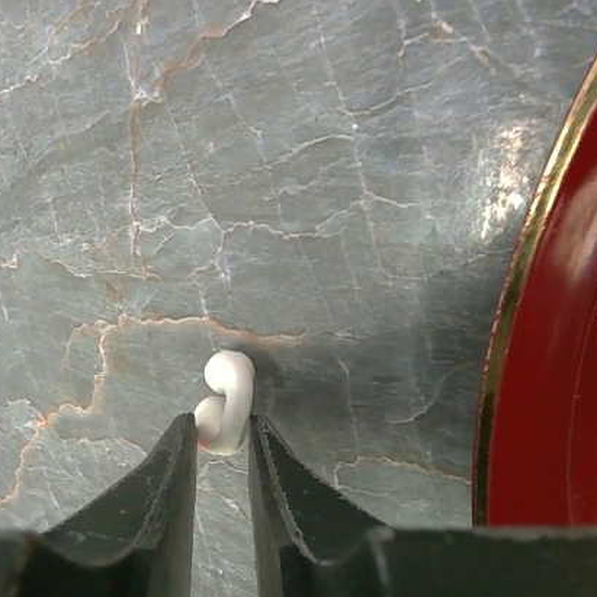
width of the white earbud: 0.5in
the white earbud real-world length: 1.1in
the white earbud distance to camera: 6.0in
